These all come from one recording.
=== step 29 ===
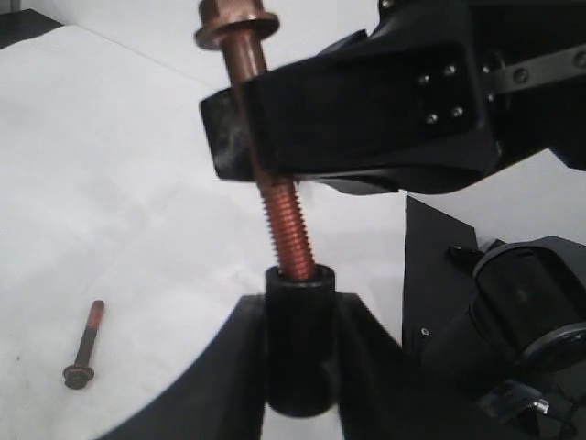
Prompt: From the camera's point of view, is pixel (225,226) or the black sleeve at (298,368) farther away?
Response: Pixel (225,226).

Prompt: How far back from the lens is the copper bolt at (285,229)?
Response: 4.2 inches.

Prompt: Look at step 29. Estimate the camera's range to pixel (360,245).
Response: 21.5 inches.

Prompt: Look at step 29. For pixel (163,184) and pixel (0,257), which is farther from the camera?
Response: Pixel (163,184).

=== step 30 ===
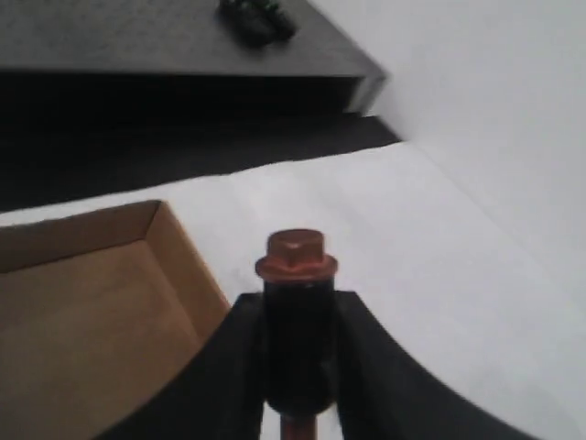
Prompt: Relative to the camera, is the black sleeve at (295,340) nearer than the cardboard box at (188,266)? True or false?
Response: True.

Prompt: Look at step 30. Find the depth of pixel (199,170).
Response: 19.7 inches.

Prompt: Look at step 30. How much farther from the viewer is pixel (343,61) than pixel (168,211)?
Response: 14.0 inches.

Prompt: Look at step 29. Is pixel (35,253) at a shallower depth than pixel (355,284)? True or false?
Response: True.

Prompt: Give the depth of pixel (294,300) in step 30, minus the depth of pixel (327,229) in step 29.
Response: -17.4 inches.

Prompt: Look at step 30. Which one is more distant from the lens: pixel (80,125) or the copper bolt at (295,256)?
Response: Pixel (80,125).

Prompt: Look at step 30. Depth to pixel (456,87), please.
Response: 24.5 inches.

